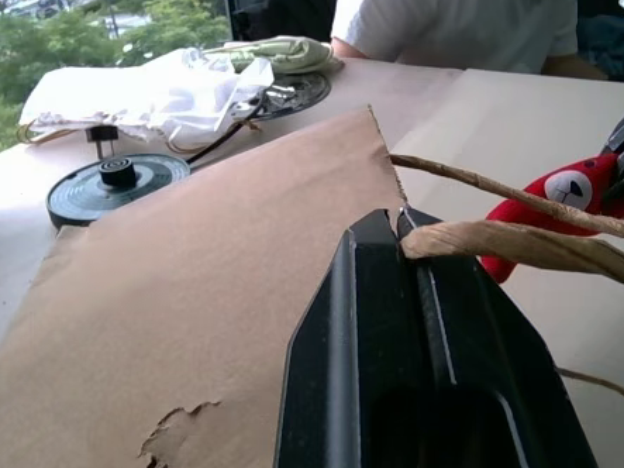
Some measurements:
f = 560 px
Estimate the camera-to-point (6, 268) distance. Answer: 41.0 cm
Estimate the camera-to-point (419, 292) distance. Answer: 6.8 cm
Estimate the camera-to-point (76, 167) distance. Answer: 52.3 cm
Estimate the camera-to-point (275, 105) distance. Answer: 60.8 cm
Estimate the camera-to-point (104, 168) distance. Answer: 45.7 cm
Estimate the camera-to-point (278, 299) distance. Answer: 12.9 cm
